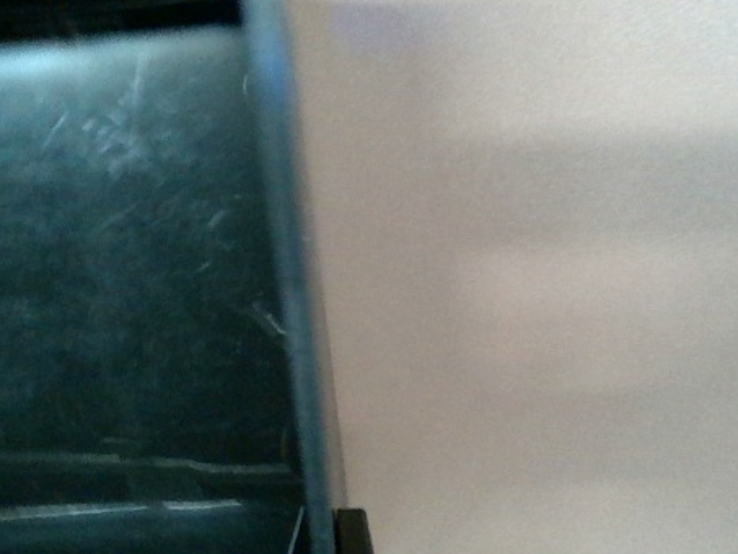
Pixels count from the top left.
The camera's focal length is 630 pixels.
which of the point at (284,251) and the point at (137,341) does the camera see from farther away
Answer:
The point at (137,341)
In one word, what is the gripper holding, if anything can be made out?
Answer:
Unclear
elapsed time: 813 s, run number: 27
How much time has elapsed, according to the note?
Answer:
813 seconds
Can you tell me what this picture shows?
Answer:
It's a blurry close-up of a dark, scuffed, greenish surface with a bluish-grey edge, beside a plain beige surface.
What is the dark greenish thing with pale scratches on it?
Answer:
I can't tell for sure, but it looks like a smooth, shiny panel or the inside of a container, with scuff marks.
